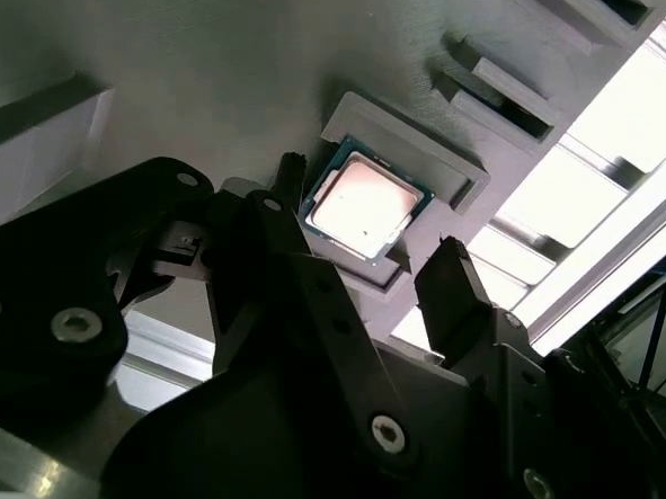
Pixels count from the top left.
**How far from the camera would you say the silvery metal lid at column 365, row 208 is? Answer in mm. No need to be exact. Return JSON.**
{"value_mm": 157}

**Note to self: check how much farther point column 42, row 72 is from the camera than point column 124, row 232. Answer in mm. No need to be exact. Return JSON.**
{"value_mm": 63}

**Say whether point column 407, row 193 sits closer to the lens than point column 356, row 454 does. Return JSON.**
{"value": false}

